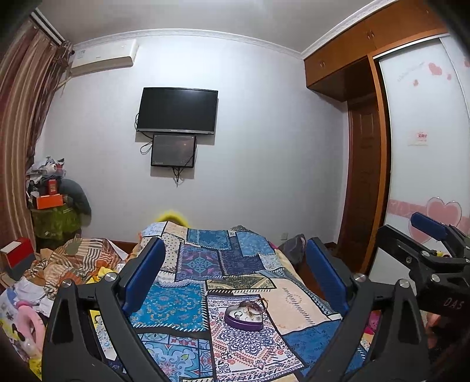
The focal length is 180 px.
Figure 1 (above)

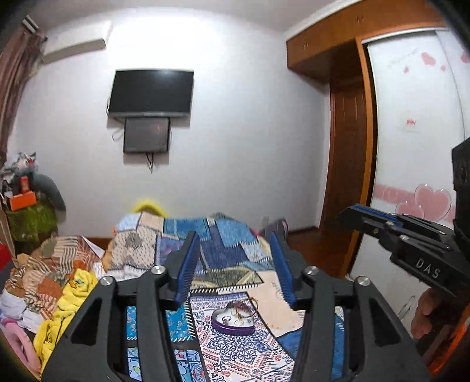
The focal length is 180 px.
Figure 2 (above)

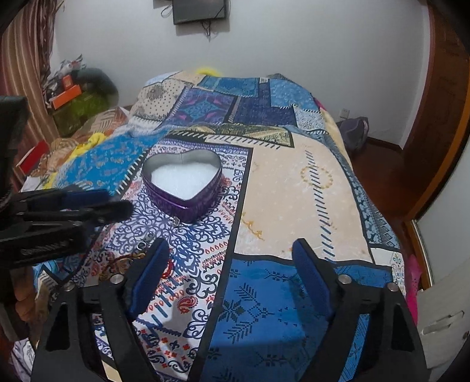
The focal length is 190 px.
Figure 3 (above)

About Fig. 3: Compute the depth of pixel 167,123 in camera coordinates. Estimated at 49 cm.
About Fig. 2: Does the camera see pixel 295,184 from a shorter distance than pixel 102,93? No.
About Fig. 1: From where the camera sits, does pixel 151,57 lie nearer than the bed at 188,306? No.
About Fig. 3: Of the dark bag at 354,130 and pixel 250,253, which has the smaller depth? Going with pixel 250,253.
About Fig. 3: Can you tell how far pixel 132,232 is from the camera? Estimated at 18 cm.
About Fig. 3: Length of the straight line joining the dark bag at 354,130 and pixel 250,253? roughly 144 cm
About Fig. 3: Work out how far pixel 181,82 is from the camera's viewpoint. Approximately 63 cm.
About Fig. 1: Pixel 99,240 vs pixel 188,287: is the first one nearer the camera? No.
